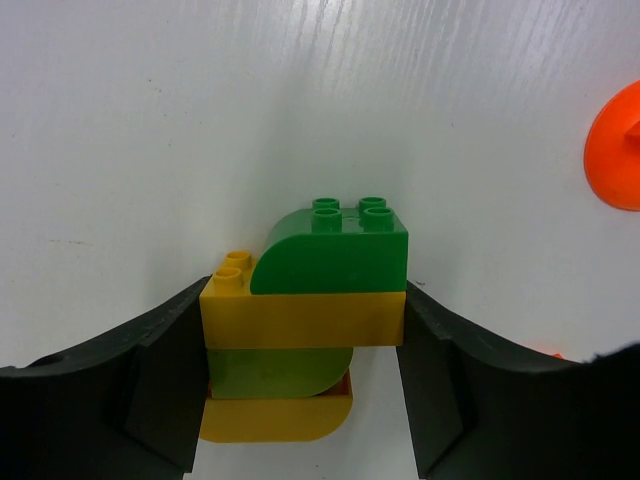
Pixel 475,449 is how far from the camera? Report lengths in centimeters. 7.0 cm
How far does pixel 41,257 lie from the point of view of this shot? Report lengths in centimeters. 14.8 cm
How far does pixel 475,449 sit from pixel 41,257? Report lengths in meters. 0.159 m
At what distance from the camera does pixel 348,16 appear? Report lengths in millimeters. 123 mm
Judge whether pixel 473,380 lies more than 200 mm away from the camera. No
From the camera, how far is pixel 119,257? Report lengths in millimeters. 148 mm
